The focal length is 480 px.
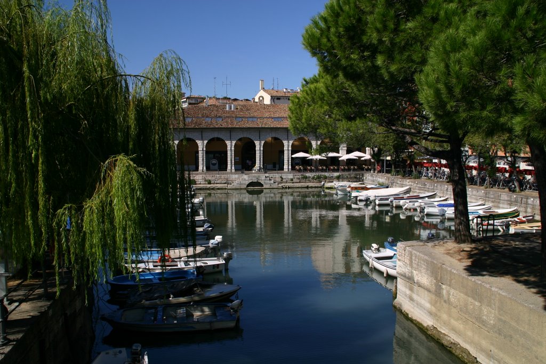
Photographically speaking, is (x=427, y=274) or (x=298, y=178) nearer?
(x=427, y=274)

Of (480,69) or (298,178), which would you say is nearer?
(480,69)

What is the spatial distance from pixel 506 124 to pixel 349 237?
15.0 m

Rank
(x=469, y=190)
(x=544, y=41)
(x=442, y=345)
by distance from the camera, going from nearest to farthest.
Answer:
(x=544, y=41)
(x=442, y=345)
(x=469, y=190)

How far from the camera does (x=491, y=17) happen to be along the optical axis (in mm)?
7195

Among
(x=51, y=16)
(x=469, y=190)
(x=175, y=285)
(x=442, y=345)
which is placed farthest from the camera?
(x=469, y=190)

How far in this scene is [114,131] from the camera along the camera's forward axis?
855cm

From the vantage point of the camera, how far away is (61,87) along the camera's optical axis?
7.81 m

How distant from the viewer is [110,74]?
870cm

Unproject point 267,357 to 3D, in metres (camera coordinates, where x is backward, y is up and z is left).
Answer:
(-9.97, -3.63, 0.10)

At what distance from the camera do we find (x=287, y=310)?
1246cm

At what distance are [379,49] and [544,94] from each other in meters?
5.76

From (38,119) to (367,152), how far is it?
47.1 m

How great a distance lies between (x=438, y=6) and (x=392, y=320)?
23.8 feet

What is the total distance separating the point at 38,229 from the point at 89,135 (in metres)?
1.83

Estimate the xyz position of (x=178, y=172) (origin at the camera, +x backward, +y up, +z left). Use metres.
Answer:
(-10.01, 0.19, 1.96)

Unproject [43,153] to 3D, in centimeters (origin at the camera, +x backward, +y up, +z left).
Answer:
(-709, 42, 338)

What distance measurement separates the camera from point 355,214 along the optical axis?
29.1 metres

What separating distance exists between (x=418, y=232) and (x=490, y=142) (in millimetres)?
7486

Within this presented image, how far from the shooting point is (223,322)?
1089 cm

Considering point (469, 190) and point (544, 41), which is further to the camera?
point (469, 190)

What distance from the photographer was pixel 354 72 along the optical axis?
41.0 feet

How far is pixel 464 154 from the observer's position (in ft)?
101
